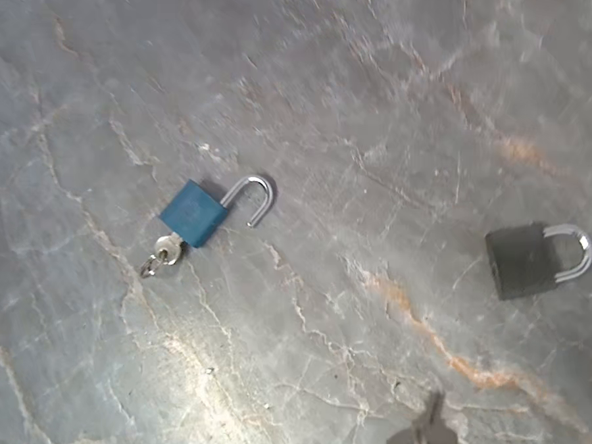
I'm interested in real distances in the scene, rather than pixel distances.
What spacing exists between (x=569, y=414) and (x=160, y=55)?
0.953 feet

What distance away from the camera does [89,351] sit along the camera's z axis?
10.25 inches

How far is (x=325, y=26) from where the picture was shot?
0.268 metres

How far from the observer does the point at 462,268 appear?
0.215 metres

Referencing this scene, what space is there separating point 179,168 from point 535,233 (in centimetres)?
19.5

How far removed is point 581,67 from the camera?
0.720 feet

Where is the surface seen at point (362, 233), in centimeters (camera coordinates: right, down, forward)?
(3.7, 0.6, 23.4)

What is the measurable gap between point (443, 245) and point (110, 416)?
0.602 feet

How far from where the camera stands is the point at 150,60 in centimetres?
29.3

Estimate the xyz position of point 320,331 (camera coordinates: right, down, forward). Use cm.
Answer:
(1.4, 5.2, 22.9)

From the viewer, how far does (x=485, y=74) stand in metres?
0.234

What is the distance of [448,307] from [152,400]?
153 mm

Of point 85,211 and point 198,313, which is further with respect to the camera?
point 85,211

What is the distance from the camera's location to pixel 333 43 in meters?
0.264

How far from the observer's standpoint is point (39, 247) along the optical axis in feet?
0.926

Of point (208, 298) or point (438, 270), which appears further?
point (208, 298)

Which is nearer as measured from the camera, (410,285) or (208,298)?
(410,285)

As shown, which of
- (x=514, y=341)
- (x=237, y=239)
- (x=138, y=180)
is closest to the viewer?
(x=514, y=341)

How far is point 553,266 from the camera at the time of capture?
7.64 inches

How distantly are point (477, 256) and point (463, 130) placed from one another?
0.067m

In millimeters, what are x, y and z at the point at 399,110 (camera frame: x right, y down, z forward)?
(59, -59, 244)

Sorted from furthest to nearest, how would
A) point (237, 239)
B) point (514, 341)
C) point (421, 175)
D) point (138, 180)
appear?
point (138, 180) > point (237, 239) > point (421, 175) > point (514, 341)

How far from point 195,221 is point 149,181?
0.042 meters
